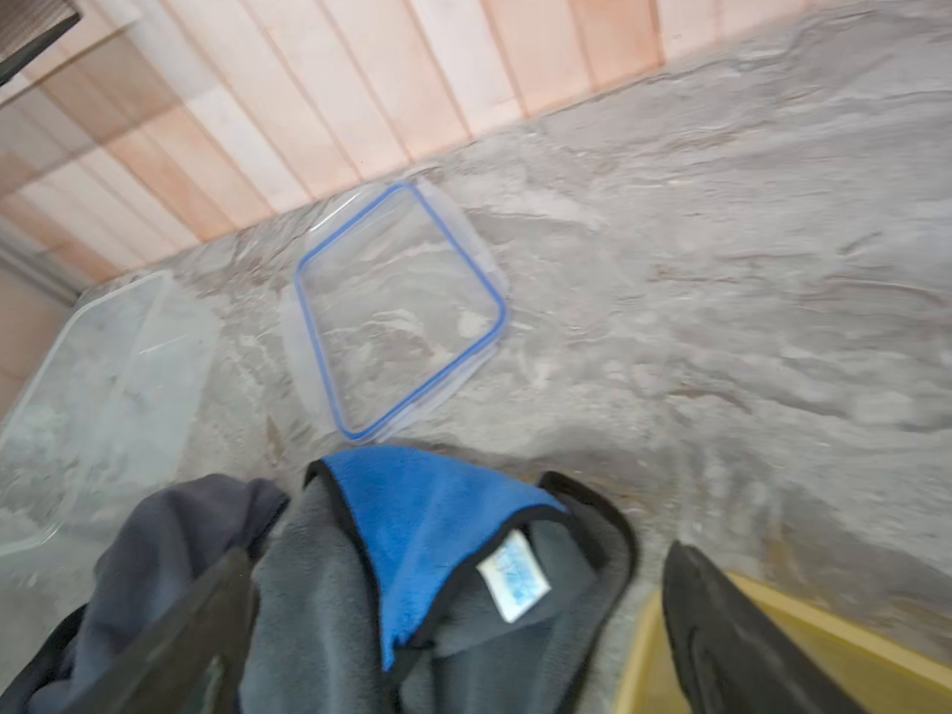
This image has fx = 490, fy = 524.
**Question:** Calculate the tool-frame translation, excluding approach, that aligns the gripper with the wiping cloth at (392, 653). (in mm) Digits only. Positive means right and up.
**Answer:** [-36, -165]

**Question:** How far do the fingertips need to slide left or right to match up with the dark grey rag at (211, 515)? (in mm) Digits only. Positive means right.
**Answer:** -163

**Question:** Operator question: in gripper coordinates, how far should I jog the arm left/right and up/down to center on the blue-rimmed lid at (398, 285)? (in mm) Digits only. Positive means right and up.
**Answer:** [-64, -104]

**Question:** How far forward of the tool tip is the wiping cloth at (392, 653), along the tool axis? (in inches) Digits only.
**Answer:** 3.2

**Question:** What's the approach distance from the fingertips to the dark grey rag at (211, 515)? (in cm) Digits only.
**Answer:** 15.9

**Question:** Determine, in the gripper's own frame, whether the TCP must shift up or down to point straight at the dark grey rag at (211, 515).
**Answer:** down

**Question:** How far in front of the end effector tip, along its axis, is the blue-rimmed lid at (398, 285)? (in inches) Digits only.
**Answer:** 13.5

